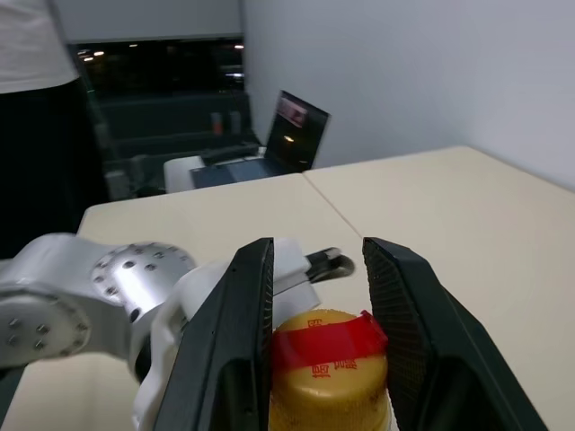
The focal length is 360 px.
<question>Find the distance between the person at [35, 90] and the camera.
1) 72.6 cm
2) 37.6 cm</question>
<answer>1</answer>
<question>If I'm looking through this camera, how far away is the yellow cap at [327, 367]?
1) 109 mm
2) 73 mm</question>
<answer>2</answer>
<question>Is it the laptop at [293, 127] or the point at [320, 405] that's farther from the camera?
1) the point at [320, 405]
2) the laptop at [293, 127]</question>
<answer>2</answer>
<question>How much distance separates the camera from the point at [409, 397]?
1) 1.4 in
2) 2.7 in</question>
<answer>2</answer>
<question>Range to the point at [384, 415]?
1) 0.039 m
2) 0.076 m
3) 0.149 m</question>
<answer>2</answer>
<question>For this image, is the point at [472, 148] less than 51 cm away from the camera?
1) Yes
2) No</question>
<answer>2</answer>
